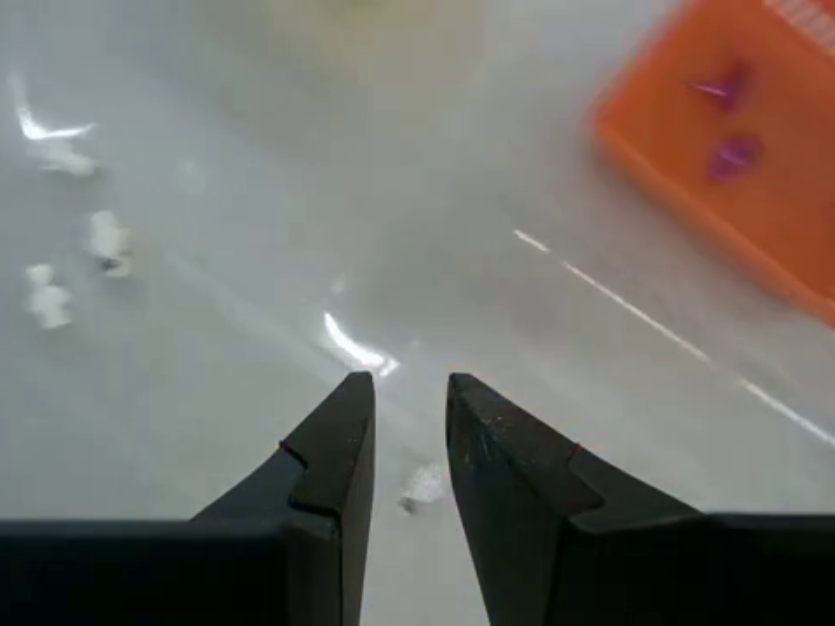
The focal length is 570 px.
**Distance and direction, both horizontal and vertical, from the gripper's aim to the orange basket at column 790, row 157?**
Right by 0.181 meters / up by 0.032 meters.

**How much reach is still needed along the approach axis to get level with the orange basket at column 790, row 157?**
0.166 meters.

